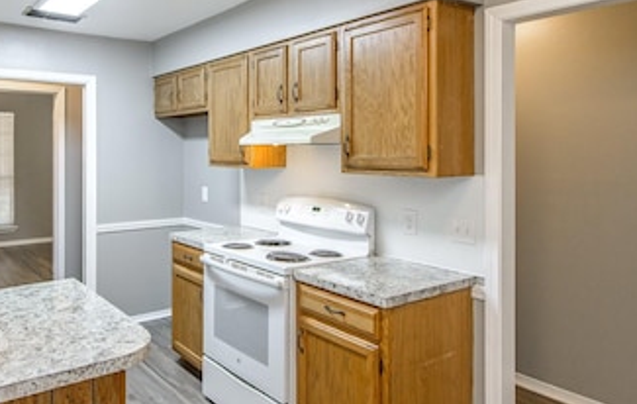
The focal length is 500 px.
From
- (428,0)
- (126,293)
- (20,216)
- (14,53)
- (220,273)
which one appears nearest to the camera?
(428,0)

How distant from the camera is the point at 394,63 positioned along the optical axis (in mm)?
2434

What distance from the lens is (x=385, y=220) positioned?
2.92 meters

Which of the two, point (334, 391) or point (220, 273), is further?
point (220, 273)

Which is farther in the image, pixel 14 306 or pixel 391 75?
pixel 391 75

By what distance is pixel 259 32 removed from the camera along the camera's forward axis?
3.19m

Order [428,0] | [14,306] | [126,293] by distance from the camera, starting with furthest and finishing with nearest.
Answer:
[126,293], [428,0], [14,306]

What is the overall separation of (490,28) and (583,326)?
190 cm

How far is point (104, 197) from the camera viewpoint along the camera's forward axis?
159 inches

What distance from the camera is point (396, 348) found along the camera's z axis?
2204 millimetres

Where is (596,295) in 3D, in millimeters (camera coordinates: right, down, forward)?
(1531, 510, 3306)

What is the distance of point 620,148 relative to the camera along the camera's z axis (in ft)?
10.4

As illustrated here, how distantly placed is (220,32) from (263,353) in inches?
87.2

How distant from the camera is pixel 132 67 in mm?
4151

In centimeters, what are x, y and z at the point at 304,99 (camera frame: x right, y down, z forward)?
(-10, -60, 290)

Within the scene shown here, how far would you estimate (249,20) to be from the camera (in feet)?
10.7

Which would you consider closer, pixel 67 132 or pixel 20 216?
pixel 67 132

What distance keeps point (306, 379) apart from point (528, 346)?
1724 mm

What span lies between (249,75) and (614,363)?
2675 millimetres

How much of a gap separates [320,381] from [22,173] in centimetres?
728

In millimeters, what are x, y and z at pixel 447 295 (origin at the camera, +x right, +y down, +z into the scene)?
(540, 403, 2448)

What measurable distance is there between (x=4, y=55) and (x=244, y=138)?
201 cm

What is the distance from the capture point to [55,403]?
1.29 metres
